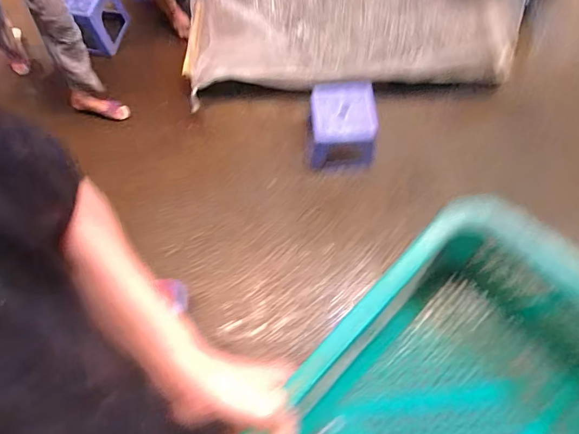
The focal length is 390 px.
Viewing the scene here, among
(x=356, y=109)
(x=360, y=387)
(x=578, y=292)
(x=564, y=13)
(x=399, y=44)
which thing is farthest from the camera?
(x=564, y=13)

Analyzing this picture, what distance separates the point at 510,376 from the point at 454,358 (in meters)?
0.05

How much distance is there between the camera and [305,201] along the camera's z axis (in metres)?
1.49

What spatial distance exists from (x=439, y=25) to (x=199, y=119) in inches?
42.81

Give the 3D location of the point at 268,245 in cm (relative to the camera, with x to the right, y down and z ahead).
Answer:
(-7.7, 10.4, 142.3)

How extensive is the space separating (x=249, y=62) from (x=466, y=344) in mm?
1481

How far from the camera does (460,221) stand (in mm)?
316

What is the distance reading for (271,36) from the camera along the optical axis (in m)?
1.65

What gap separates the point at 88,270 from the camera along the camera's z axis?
0.29m

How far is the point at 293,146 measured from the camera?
158.3 centimetres

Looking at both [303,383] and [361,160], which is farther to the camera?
[361,160]

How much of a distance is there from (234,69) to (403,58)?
2.256 ft

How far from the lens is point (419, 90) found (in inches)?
64.10

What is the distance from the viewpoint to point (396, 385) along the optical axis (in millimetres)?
406

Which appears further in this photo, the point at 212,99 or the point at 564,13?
the point at 564,13

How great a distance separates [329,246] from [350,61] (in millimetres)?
772

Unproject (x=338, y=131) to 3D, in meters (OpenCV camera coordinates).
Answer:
(0.174, -0.306, 1.392)

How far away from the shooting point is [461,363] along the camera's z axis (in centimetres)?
39.6

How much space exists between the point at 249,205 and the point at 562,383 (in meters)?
1.22

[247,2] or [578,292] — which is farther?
[247,2]

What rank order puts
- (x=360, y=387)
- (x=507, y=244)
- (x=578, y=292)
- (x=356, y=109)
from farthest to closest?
1. (x=356, y=109)
2. (x=360, y=387)
3. (x=507, y=244)
4. (x=578, y=292)

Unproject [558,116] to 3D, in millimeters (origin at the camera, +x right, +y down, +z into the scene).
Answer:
(1101, -411, 1603)

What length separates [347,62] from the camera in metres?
1.59
